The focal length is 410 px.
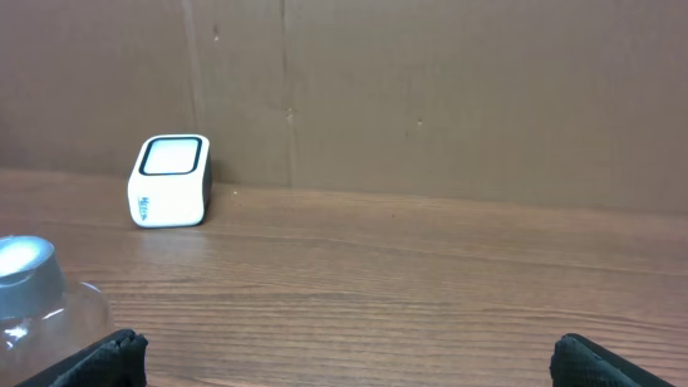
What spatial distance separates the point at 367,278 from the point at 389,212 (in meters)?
0.16

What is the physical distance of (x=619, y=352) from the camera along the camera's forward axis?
33.2 centimetres

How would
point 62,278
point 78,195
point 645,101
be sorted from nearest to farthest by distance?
point 62,278 → point 645,101 → point 78,195

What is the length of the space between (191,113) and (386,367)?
489mm

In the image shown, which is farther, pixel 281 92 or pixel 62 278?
pixel 281 92

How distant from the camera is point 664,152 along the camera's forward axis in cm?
54.2

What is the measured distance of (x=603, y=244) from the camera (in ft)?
1.63

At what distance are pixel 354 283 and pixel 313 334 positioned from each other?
0.09m

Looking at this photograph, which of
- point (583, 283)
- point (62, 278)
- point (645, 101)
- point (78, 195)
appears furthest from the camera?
point (78, 195)

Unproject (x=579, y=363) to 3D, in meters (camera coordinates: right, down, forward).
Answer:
(0.050, 0.036, 0.083)

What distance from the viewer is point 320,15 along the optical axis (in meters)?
0.55

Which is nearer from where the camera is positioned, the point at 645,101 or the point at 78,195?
the point at 645,101

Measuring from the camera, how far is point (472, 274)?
1.427 feet

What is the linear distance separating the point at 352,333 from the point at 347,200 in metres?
0.28

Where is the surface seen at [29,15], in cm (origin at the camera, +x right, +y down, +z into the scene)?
(-46.3, -26.2, 61.8)

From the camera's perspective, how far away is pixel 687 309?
38.3 cm

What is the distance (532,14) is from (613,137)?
203 mm

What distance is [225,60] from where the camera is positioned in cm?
59.3

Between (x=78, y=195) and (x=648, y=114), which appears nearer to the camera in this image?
(x=648, y=114)

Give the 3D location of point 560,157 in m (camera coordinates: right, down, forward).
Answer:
(0.309, -0.051, 0.568)

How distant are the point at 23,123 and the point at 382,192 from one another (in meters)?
0.61

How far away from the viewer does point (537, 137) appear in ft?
1.84

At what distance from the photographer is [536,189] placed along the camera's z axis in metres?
0.59
